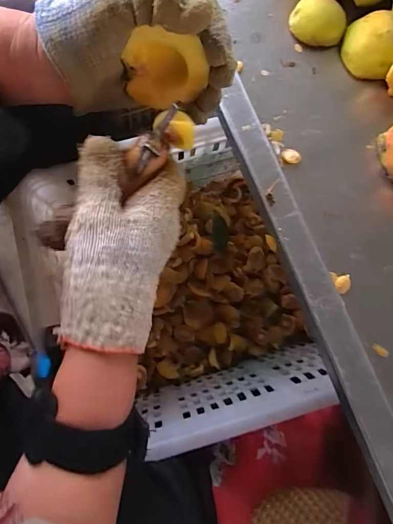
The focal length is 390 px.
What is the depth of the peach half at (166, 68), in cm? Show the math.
Endpoints: (124, 68), (209, 68)
Physical span: about 5.5 cm
Span in pixels = 209 - 124 = 85 px
Depth = focal length * physical span / span in pixels = 390 * 5.5 / 85 = 25.2 cm
